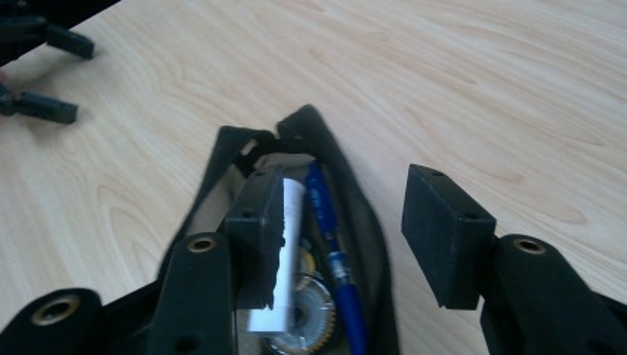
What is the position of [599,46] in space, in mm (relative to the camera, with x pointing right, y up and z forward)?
(245, 111, 273)

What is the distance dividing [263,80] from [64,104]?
18.2cm

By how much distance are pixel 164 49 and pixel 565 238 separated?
0.393 metres

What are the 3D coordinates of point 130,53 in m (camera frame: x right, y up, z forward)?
(-0.200, 0.136, 0.351)

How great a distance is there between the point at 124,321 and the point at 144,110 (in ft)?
0.939

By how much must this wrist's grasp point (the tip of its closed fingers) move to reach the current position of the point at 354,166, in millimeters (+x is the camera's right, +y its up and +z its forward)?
(22, 15, 130)

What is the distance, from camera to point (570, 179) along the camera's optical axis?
0.711 ft

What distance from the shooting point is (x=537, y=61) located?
0.897 ft

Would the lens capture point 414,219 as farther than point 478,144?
No

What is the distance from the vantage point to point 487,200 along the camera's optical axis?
0.216 m

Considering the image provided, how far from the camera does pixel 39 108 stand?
280 mm

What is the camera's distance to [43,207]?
0.260m

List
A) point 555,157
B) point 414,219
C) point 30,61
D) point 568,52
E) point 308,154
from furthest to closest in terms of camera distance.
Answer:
point 30,61, point 568,52, point 555,157, point 308,154, point 414,219

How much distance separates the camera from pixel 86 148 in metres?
0.287

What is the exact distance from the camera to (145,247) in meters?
0.230

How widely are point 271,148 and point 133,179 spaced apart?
0.127 meters

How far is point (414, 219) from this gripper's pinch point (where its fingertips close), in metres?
0.028

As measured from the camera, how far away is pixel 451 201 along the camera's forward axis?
0.255 ft

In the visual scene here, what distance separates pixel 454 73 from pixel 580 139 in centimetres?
10.6

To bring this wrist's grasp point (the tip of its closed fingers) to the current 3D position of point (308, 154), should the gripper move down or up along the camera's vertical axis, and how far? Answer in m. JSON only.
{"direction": "up", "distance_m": 0.021}

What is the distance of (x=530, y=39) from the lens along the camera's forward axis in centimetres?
28.8

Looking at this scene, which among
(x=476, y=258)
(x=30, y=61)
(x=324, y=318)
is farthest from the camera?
(x=30, y=61)

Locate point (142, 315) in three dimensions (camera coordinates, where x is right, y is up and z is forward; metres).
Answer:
(-0.033, -0.027, 0.063)

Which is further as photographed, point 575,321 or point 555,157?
point 555,157

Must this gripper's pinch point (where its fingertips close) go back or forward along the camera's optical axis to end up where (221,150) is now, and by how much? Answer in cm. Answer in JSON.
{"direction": "forward", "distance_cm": 7.2}

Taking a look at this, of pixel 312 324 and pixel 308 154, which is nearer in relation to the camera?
pixel 312 324

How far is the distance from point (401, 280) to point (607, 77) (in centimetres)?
23.8
